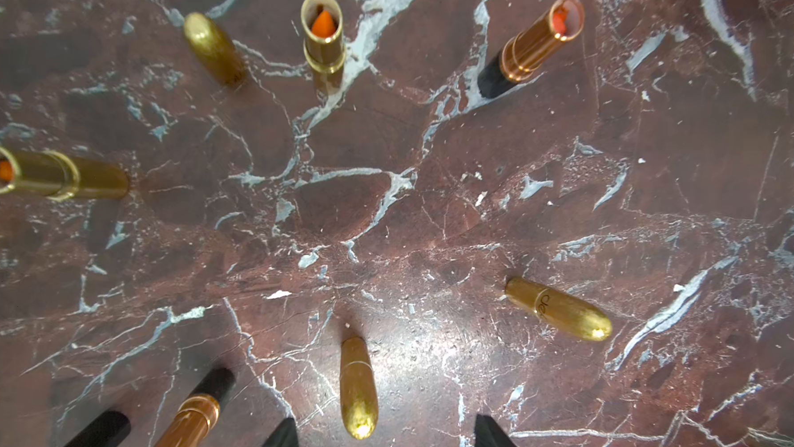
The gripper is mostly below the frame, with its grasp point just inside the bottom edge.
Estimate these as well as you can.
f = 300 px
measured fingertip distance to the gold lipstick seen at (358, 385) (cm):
5.5
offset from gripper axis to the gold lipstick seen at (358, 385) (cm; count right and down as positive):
(-1.4, 3.1)
